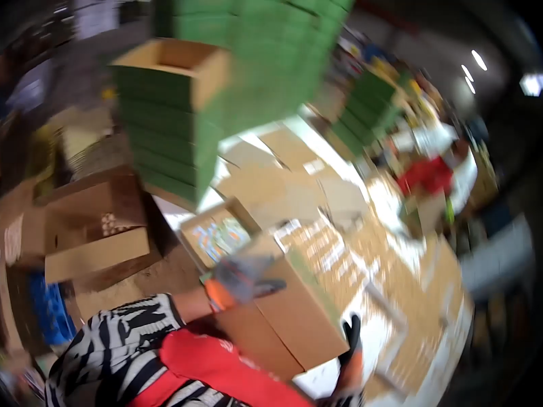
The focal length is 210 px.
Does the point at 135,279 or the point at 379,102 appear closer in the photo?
the point at 379,102

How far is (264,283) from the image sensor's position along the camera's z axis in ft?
1.081

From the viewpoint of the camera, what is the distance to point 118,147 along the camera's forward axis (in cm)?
76.6

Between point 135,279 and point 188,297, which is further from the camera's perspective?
point 135,279

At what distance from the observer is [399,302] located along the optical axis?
2.441ft

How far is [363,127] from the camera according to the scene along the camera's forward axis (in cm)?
99.2

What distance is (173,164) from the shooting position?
0.558 metres

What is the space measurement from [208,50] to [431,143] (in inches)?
52.35

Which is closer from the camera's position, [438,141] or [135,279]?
[438,141]

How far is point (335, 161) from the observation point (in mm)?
1161

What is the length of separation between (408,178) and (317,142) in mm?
661

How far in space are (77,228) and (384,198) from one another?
6.539 ft

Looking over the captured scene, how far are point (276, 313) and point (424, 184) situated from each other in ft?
4.076

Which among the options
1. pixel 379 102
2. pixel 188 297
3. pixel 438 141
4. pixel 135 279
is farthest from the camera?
pixel 135 279

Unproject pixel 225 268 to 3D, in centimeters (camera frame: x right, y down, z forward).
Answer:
(-7.4, 10.7, 32.7)

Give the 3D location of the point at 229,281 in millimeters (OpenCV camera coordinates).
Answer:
(-67, 130, 323)

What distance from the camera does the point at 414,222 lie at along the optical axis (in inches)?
43.64

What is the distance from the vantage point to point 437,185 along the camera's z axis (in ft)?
3.324

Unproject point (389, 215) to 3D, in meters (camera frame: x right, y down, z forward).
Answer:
(0.709, 0.075, 1.099)

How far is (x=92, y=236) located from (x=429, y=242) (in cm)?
208.6

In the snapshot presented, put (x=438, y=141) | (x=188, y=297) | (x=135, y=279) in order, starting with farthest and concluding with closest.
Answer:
(x=135, y=279), (x=438, y=141), (x=188, y=297)

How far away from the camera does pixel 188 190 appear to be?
638mm

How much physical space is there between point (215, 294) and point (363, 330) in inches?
29.34
